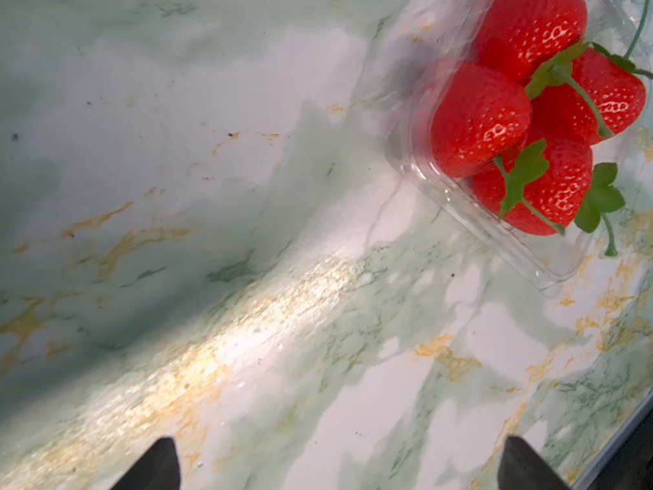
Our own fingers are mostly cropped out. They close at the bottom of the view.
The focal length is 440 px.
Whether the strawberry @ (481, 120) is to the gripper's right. yes
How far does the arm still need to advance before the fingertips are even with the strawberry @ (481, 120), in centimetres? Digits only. 8
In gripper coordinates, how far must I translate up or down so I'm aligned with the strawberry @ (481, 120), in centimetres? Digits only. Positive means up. 5
